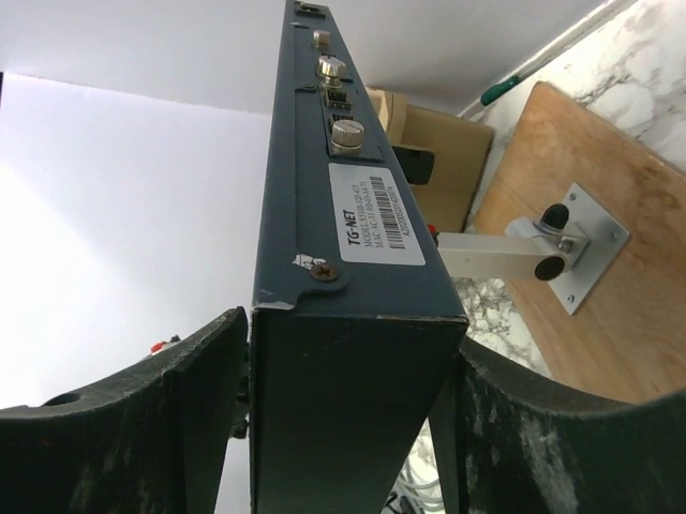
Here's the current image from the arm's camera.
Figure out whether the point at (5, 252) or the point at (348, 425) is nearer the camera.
the point at (348, 425)
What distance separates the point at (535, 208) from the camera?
20 inches
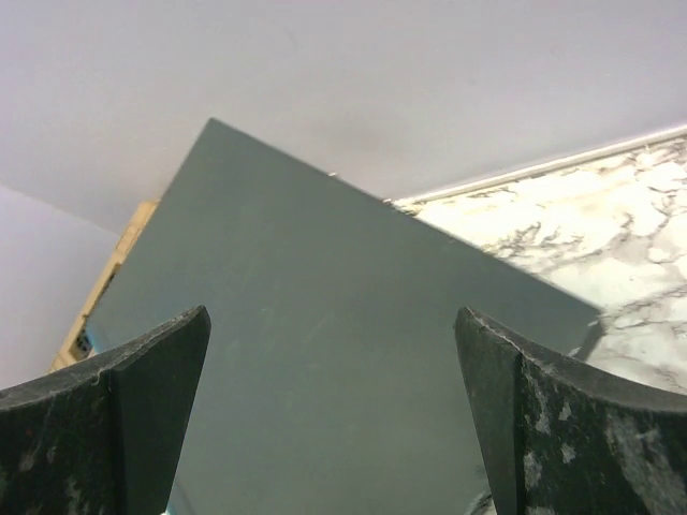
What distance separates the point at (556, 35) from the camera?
17 inches
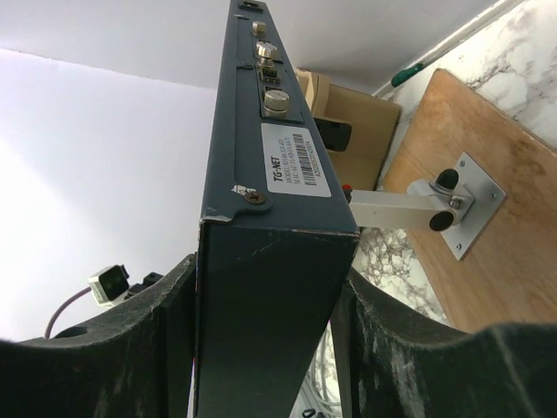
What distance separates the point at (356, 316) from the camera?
4 inches
